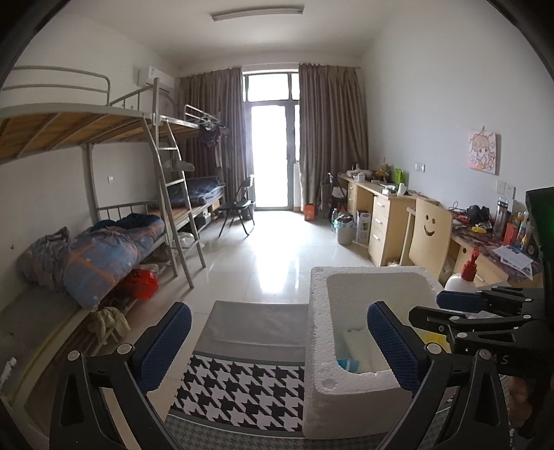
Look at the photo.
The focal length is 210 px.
(1) Would you say the spot at pixel (200,374) sits under 20 centimeters away from the camera? Write 1 for yes and 0 for no.
Solution: 0
(2) Would you say the spot at pixel (347,77) sits under 200 centimeters away from the camera? Write 1 for yes and 0 for no.
Solution: 0
(3) Would you say the spot at pixel (151,100) sits under 100 centimeters away from the camera? Write 1 for yes and 0 for no.
Solution: 0
(4) Would you say the spot at pixel (97,205) sits under 80 centimeters away from the camera? Write 1 for yes and 0 for no.
Solution: 0
(5) Would you say the spot at pixel (350,330) sits under 36 centimeters away from the camera? Write 1 for yes and 0 for no.
Solution: 1
(6) Would you say the spot at pixel (102,199) sits under 390 centimeters away from the camera? Write 1 for yes and 0 for no.
Solution: 1
(7) What's the range from the camera to the spot at pixel (390,254)? Use cm.
Solution: Seen from the camera, the spot at pixel (390,254) lies at a depth of 177 centimeters.
(8) What's the spatial distance between the spot at pixel (347,77) and the spot at pixel (390,254)? Use cm.
Solution: As the crow flies, the spot at pixel (347,77) to the spot at pixel (390,254) is 317 centimeters.
